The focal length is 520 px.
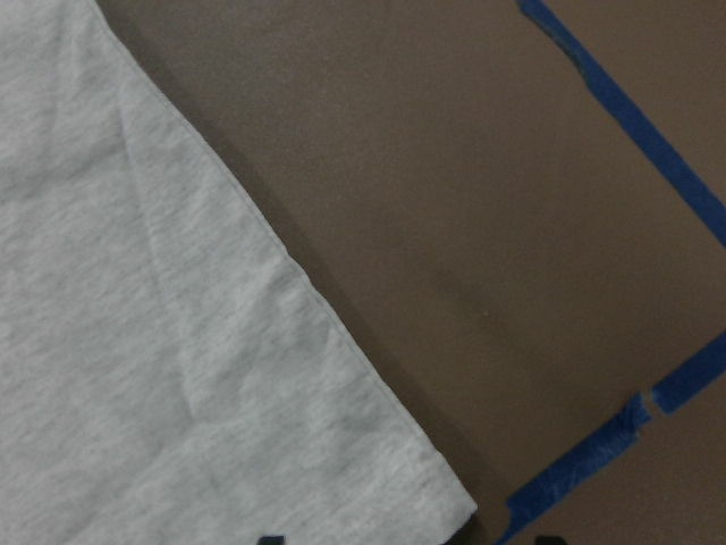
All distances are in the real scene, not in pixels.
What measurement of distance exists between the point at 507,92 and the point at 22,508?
0.731 ft

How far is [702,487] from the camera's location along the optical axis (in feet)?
0.56

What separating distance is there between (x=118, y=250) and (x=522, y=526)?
0.17 m

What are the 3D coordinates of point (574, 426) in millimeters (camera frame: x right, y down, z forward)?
(71, 52, 177)

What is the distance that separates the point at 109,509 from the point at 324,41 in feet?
0.61

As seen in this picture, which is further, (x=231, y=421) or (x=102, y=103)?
(x=102, y=103)

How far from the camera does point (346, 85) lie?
0.669ft

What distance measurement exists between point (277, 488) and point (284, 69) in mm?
154

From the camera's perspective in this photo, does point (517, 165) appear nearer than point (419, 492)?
No

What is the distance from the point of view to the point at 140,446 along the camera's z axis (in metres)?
0.17

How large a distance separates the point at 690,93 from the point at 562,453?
144 mm

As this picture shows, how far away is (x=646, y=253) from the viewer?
189 millimetres

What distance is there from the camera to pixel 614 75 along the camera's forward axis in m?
0.20

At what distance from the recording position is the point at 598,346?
182mm

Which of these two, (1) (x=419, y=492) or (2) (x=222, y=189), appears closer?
(1) (x=419, y=492)

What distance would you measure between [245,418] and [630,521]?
0.13 m

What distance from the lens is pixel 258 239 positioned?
186 mm

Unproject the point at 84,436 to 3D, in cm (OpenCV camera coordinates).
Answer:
(-9.2, 5.5, 17.3)

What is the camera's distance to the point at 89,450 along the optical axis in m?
0.17

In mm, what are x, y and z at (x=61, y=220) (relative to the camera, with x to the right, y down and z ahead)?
(-109, -18, 189)

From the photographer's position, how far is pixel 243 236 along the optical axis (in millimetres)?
187
